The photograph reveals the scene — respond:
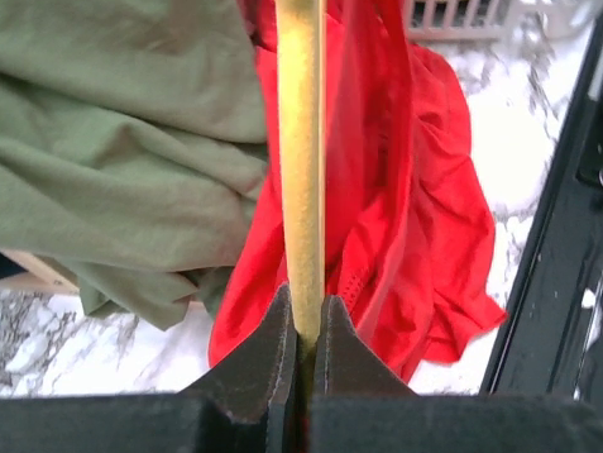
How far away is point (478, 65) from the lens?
21.58 inches

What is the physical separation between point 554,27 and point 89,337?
0.57 m

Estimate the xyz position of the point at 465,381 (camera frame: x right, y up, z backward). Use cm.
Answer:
(13.8, -13.0, -40.0)

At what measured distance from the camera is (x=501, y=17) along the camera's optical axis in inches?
21.77

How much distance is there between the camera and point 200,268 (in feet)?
1.21

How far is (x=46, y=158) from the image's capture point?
0.27 m

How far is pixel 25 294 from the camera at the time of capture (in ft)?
1.54

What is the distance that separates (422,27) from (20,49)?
41.4 centimetres

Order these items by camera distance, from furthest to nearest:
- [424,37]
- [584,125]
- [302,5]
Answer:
[424,37], [584,125], [302,5]

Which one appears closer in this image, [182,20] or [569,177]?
[182,20]

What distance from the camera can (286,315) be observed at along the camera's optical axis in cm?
11.7

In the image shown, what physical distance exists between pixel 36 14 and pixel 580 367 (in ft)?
1.50

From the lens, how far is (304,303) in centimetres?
10.2

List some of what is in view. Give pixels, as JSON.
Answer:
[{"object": "yellow hanger", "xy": [301, 123]}]

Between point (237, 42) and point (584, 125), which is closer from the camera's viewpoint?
point (237, 42)

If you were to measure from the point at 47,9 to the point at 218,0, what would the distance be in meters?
0.12

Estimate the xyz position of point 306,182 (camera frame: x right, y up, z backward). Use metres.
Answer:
(0.001, 0.008, -0.091)

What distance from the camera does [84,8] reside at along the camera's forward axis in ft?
0.94
